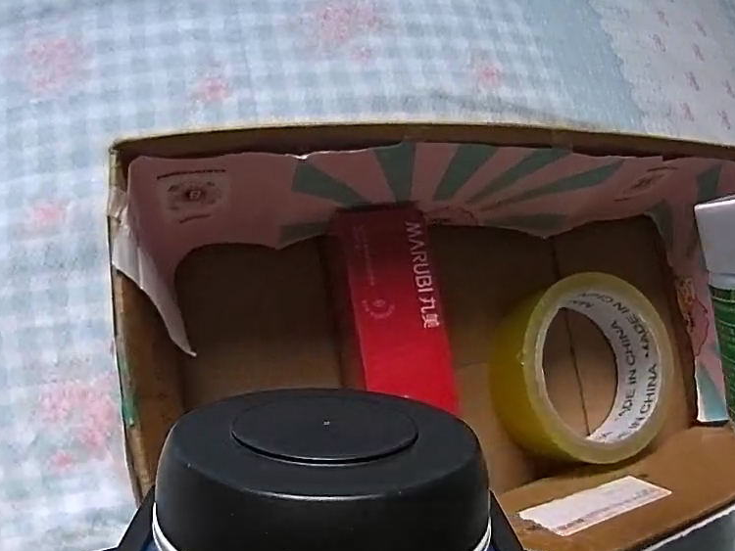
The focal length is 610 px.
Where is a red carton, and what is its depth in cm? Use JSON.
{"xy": [402, 318], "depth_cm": 25.8}
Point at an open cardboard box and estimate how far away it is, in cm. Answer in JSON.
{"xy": [617, 524], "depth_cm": 21.6}
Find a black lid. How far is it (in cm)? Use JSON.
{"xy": [323, 533], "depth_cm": 7.5}
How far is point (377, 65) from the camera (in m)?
0.318
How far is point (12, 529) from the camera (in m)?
0.248
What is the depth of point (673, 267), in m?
0.325
